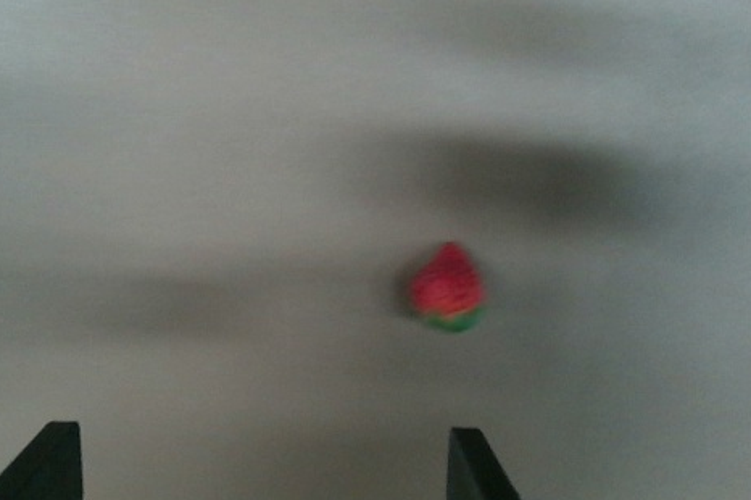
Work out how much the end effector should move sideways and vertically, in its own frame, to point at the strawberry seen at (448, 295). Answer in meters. Right 0.072m / up 0.023m
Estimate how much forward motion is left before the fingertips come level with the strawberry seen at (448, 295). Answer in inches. 4.3in
